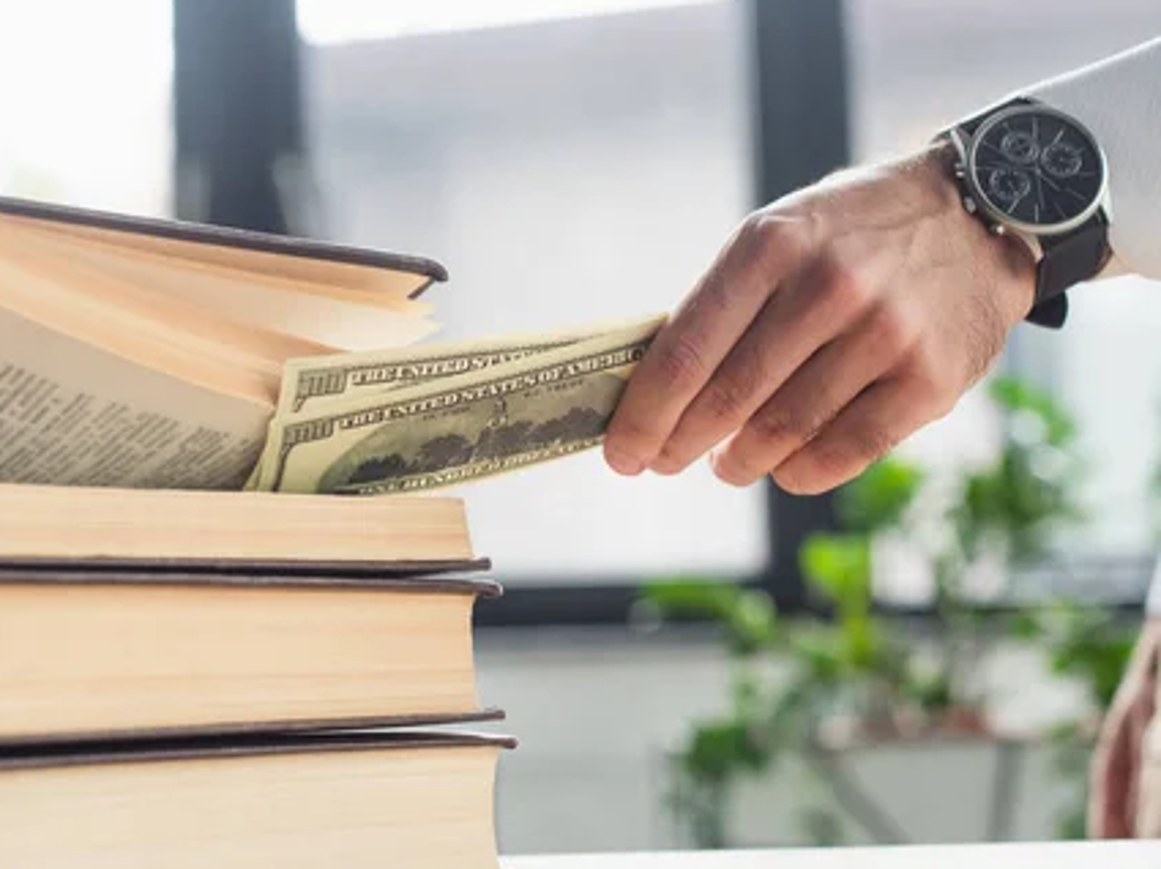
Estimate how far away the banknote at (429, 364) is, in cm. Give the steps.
Edges: (278, 403), (624, 325)
Real span ≈ 12.7 cm
Span in pixels = √((624 - 278)² + (403 - 325)²) = 355 px
Focal length ≈ 1950 px
Depth = focal length × real span / span in pixels = 1950 × 12.7 / 355 = 69.8 cm
